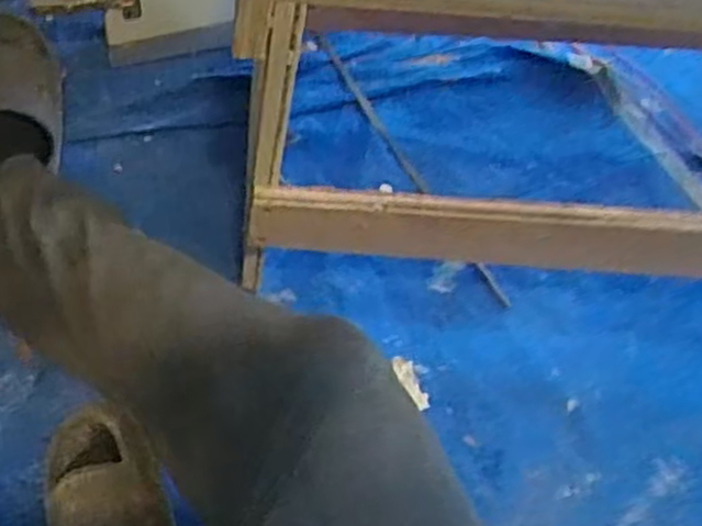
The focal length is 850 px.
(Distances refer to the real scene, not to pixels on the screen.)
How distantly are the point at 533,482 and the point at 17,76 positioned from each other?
0.626 metres

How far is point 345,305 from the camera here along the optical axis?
2.814 ft

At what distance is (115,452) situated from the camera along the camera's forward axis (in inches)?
26.45

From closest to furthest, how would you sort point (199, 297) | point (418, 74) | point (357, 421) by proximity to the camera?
point (357, 421)
point (199, 297)
point (418, 74)

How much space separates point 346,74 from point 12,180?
0.417 metres

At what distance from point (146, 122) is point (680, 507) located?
62.3cm

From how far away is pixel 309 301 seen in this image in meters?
0.855

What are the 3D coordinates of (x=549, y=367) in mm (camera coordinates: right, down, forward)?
(179, 95, 842)

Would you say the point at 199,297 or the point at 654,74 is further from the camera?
the point at 654,74

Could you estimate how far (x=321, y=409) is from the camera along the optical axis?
19.83 inches

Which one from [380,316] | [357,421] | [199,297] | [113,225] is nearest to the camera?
[357,421]

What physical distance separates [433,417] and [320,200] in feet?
0.876

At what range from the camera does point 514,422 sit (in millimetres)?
816

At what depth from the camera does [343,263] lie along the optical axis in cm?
87.2

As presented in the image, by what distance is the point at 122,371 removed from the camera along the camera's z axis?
0.622 meters

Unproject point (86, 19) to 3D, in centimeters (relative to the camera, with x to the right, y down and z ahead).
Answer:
(-31.3, -29.0, 96.4)

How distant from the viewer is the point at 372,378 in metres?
0.523

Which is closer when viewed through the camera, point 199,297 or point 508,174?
point 199,297

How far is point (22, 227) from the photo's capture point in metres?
0.716

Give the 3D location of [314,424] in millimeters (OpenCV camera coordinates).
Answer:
(-22, 92, 500)

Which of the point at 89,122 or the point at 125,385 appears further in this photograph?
the point at 89,122

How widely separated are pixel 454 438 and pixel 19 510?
39.2cm

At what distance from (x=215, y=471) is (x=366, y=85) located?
0.563m
